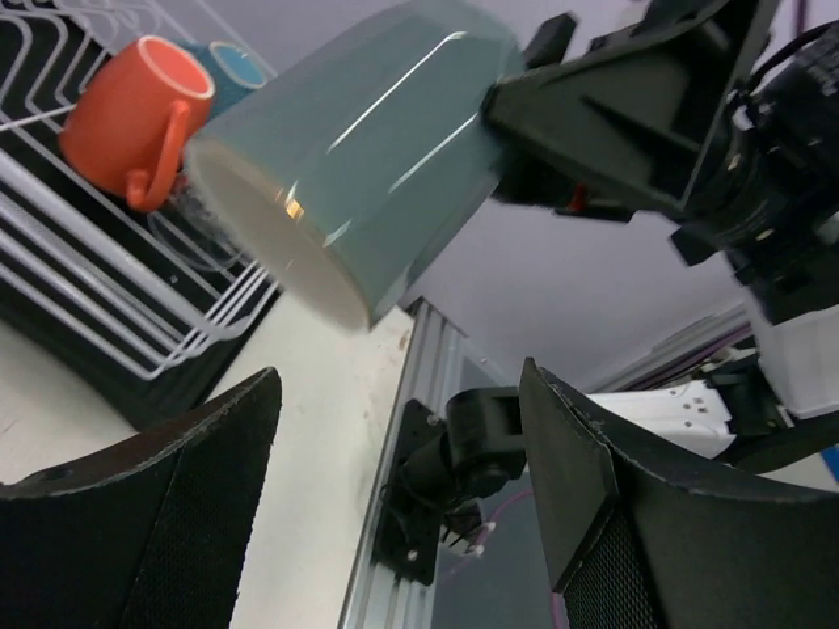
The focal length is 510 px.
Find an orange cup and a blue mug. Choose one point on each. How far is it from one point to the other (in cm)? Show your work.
Orange cup: at (147, 101), depth ≈ 35.6 cm
Blue mug: at (237, 75), depth ≈ 43.3 cm
Difference in the image plane ≈ 6.5 cm
Depth difference = 43.3 − 35.6 = 7.7 cm
Total distance = √(difference in the image plane² + depth difference²) = √(6.5² + 7.7²) = 10.1 cm
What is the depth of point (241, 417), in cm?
11.8
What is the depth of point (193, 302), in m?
0.413
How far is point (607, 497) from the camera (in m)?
0.088
